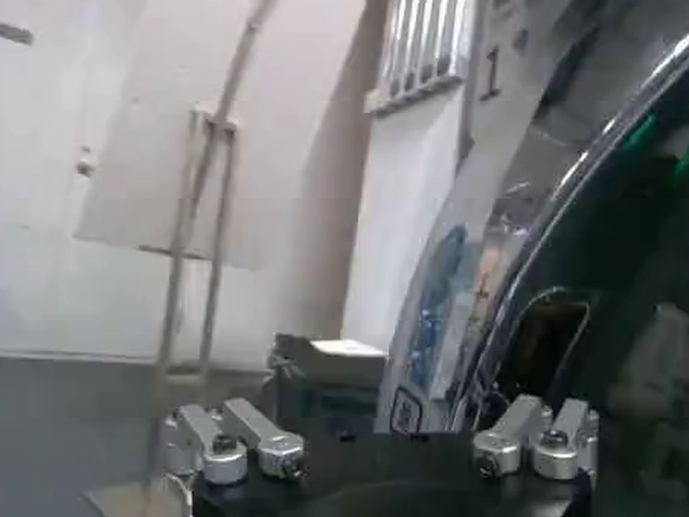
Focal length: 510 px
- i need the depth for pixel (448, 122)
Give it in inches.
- 79.3 inches
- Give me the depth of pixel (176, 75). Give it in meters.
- 1.350 meters
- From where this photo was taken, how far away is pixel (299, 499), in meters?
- 0.125 meters
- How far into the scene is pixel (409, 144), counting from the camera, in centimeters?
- 219.2 centimeters
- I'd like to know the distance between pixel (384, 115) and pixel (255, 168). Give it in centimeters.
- 104.3 centimeters
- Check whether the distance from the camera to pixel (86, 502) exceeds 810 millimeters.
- Yes
